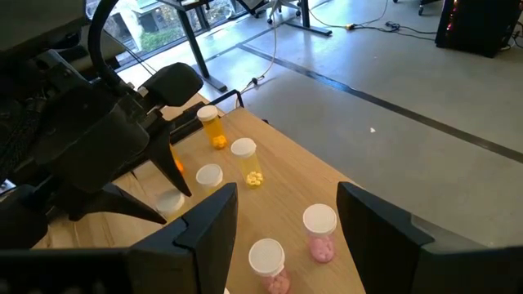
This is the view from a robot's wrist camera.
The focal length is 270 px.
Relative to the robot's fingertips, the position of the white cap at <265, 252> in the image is lower.
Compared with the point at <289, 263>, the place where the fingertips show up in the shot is higher.
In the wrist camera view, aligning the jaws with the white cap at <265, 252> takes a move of 0.4 inches to the left and 3.4 inches down.
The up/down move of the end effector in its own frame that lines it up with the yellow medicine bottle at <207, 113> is 1.0 inches down.
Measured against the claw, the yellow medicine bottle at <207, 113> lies left.
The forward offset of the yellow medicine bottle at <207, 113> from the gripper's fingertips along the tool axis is 9.6 inches.
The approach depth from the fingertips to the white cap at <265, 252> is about 2.4 inches.
